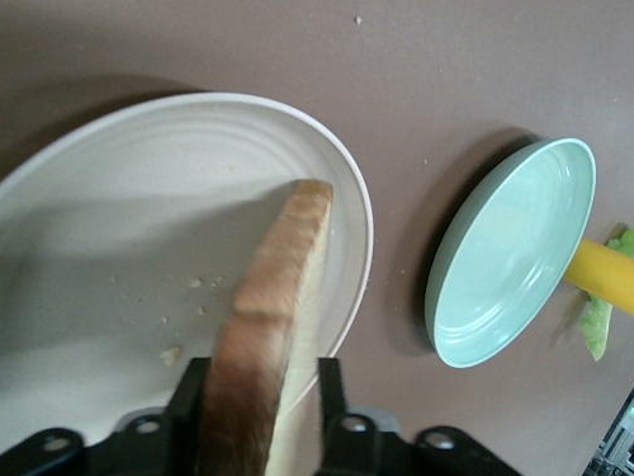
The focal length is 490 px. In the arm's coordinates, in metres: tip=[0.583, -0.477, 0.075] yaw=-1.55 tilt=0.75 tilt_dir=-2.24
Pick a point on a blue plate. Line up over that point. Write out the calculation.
Blue plate: at (507, 248)
Going straight down, the gripper lands at: (170, 269)
Offset right in the image ≈ 0.284 m
Offset up in the image ≈ -0.112 m (as if seen from straight overhead; perspective puts the point's pixel above the landing spot)
Image right, in the arm's axes = (cos(yaw), sin(yaw)) = (cos(-1.55), sin(-1.55)) = (0.021, -1.000)
Image up, in the arm's axes = (-sin(yaw), cos(yaw)) = (1.000, 0.021)
Move = offset right × image right + offset up × image up = 0.284 × (0.021, -1.000) + (-0.112) × (1.000, 0.021) = (-0.106, -0.286) m
Goal = tip + move = (0.583, -0.477) + (-0.106, -0.286) = (0.477, -0.763) m
Length of the move = √((-0.106)² + (-0.286)²) = 0.305 m
Lined up already (within 0.02 m)? 0.305 ≥ 0.02, so no
